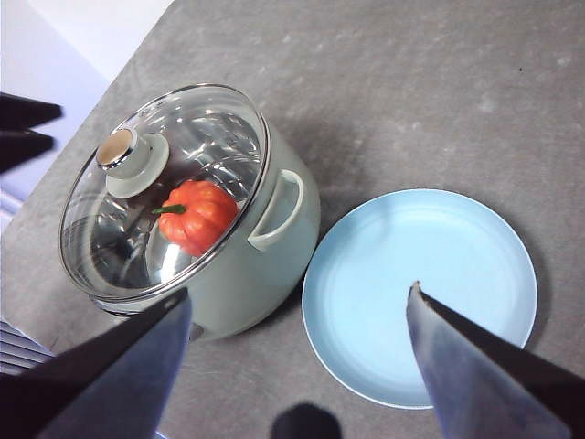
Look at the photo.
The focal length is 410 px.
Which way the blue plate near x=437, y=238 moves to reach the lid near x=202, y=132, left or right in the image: left.
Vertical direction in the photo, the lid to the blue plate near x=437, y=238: down.
